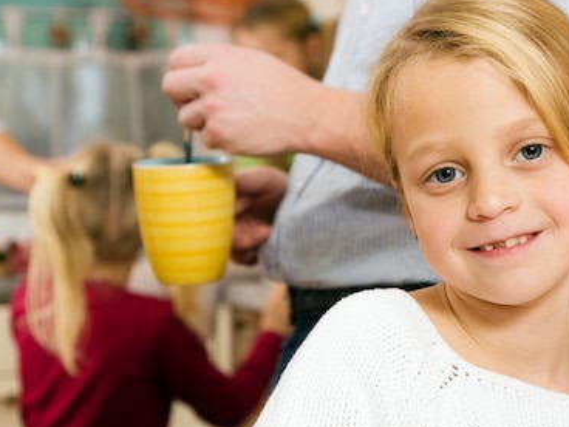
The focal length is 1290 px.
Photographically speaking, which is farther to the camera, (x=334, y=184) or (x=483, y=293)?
(x=334, y=184)

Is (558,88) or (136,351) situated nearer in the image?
(558,88)

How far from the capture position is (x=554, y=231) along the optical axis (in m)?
0.78

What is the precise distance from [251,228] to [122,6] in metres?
2.76

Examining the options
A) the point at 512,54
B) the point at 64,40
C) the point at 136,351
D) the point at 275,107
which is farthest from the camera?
the point at 64,40

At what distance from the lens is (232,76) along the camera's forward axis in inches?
40.0

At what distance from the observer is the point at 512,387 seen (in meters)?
0.79

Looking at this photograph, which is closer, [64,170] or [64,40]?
[64,170]

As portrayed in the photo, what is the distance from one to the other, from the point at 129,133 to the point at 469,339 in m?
3.23

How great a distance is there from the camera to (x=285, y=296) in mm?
1426

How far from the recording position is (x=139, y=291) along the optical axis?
2.34 meters

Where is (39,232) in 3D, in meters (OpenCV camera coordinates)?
(-0.39, 0.03, 2.02)

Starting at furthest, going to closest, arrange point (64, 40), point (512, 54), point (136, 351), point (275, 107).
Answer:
point (64, 40) > point (136, 351) > point (275, 107) > point (512, 54)

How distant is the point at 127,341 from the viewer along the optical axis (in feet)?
6.34

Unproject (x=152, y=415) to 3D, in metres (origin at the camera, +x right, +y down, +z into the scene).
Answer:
(-0.20, 0.31, 1.95)

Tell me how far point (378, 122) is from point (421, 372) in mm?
173

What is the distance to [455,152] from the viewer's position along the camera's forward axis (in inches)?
30.0

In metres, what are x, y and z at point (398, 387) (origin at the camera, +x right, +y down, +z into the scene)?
(0.07, 0.10, 0.75)

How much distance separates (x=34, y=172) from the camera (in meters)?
2.17

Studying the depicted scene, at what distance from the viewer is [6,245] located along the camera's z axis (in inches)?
141

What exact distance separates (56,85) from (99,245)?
2.00 meters

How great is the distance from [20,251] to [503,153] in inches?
100.0

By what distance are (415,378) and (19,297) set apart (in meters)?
1.43
